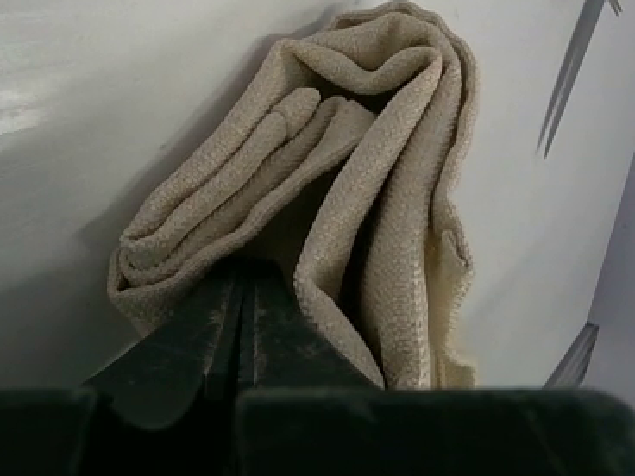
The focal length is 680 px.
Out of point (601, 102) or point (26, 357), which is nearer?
point (26, 357)

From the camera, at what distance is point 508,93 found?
11.14 inches

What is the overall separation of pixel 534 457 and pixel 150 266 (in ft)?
0.34

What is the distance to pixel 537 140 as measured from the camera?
344 millimetres

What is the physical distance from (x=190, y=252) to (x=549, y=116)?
0.26 m

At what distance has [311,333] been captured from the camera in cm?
9.8

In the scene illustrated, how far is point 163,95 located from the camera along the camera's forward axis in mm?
124

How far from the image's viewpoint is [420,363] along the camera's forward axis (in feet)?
0.39

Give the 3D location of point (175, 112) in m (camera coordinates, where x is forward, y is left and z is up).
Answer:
(0.128, 0.028, 0.024)

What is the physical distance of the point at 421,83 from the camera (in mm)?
135

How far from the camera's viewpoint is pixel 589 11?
33.6 centimetres

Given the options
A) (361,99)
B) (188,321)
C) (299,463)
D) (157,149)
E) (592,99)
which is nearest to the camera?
(299,463)

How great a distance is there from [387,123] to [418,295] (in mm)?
34

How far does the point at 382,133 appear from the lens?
0.13 meters

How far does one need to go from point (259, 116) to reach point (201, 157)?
0.02 meters

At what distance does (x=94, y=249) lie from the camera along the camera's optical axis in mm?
123

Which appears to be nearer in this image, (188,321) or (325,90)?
(188,321)

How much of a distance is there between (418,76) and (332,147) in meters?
0.02

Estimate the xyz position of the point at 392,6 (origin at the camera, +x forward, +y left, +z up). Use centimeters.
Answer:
(15.5, -1.7, 5.4)

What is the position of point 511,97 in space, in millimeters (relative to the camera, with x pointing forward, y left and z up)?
(289, -82, 60)

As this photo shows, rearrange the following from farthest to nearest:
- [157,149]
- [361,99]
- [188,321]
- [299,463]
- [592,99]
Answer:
[592,99], [361,99], [157,149], [188,321], [299,463]

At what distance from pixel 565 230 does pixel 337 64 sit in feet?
1.22

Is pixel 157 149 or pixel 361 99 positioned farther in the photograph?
pixel 361 99
